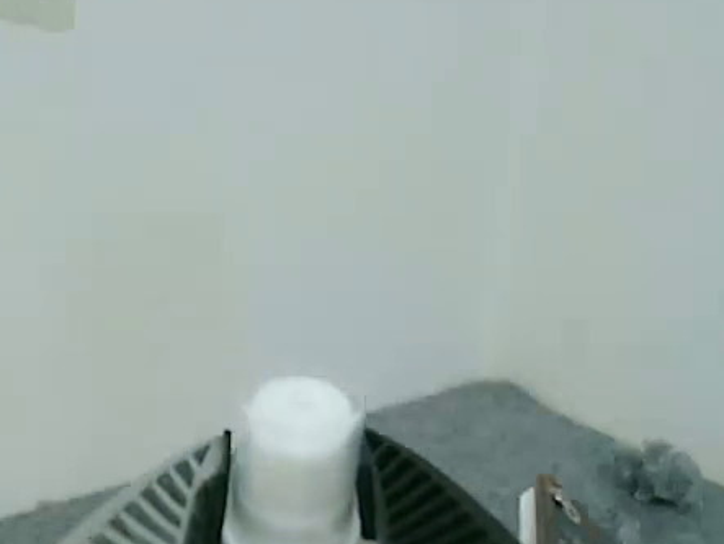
Is the spot at pixel (517, 438) less than 60 centimetres away from where the picture was taken?
[A] No
[B] Yes
[A]
Is the spot at pixel (210, 138) less than 80 centimetres away from where the picture was taken?
[A] No
[B] Yes
[B]
Is the spot at pixel (414, 185) less than 50 centimetres away from where the picture was taken?
[A] Yes
[B] No
[B]
Is the spot at pixel (687, 272) less than 30 centimetres away from where the picture was taken?
[A] No
[B] Yes
[A]
Is the spot at pixel (605, 107) less than 200 centimetres away from where the picture was taken?
[A] No
[B] Yes
[B]
Is the spot at pixel (98, 257) less than 75 centimetres away from where the picture was taken?
[A] Yes
[B] No
[A]
